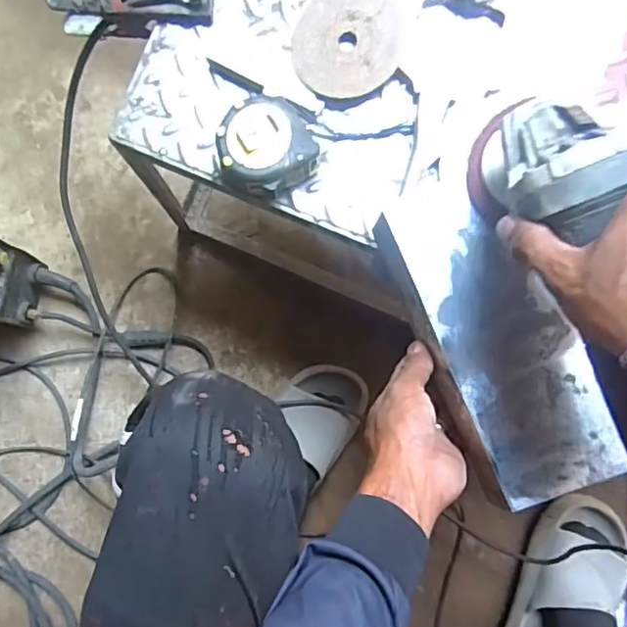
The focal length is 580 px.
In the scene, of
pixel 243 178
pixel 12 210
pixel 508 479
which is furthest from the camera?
pixel 12 210

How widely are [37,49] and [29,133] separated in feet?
0.443

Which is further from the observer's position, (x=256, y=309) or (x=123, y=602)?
(x=256, y=309)

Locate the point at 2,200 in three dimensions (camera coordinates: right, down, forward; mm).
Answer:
(-487, -176, 871)

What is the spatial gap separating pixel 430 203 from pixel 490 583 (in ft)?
1.736

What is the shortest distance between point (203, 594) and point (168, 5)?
20.56 inches

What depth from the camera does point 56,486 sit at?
0.793m

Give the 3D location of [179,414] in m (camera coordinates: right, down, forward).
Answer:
(-0.079, 0.060, 0.326)

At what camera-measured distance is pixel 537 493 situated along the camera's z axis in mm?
453

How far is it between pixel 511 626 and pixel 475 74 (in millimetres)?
643

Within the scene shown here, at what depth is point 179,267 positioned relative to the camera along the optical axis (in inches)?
33.78

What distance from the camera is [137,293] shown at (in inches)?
33.24

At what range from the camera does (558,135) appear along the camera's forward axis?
0.406m

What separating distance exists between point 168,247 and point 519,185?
22.59 inches

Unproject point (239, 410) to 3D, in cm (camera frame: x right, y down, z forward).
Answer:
(-4.5, 5.8, 33.4)

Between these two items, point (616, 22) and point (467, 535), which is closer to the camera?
point (616, 22)

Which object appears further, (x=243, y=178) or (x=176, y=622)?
(x=243, y=178)

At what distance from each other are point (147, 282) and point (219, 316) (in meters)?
0.119

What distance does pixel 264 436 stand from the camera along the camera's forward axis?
33.4 centimetres

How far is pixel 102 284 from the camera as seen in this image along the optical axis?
0.847 meters

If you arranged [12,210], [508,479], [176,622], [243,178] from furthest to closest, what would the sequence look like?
1. [12,210]
2. [243,178]
3. [508,479]
4. [176,622]

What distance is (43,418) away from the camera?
0.823m

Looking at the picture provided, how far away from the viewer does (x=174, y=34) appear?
58.4 centimetres
